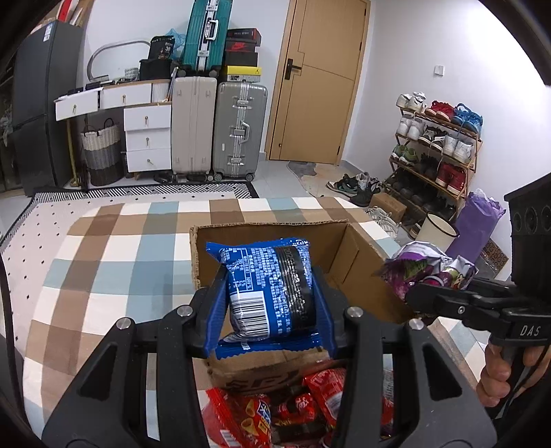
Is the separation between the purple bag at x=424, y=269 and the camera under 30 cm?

yep

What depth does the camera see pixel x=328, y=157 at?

Its depth is about 2.341 m.

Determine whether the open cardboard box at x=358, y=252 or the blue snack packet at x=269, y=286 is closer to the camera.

It's the blue snack packet.

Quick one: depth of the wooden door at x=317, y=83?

The depth is 1.798 m.

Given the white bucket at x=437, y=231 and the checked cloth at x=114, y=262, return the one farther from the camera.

It would be the white bucket.

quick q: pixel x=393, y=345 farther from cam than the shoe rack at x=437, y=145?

nope

